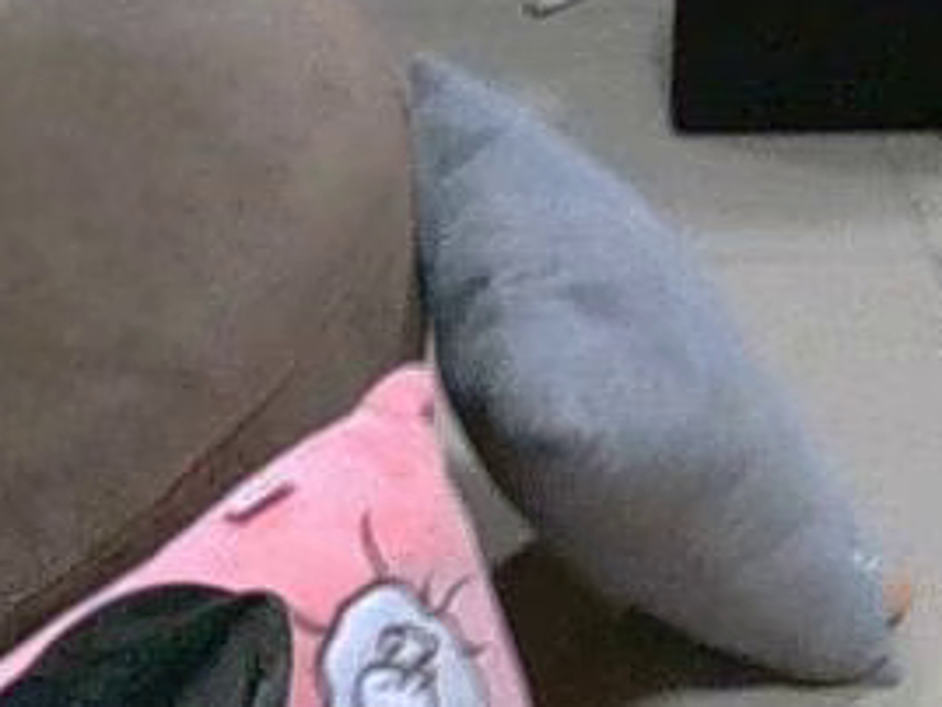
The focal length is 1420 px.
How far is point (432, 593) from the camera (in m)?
0.52
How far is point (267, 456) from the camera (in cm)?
57.3
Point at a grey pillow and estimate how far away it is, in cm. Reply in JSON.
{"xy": [618, 407], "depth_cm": 64.0}
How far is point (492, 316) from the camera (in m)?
0.65
